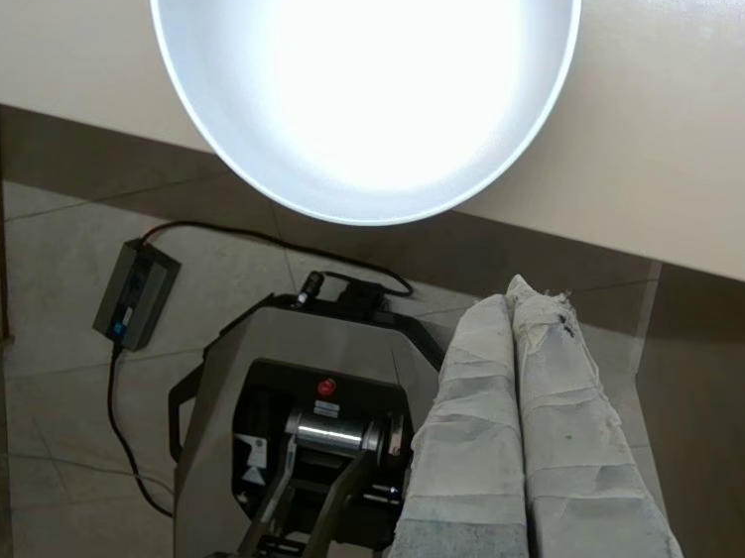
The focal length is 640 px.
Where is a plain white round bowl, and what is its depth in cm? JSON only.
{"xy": [370, 92], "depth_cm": 21.0}
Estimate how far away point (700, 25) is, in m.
0.206
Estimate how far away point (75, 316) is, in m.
1.384
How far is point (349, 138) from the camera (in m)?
0.208
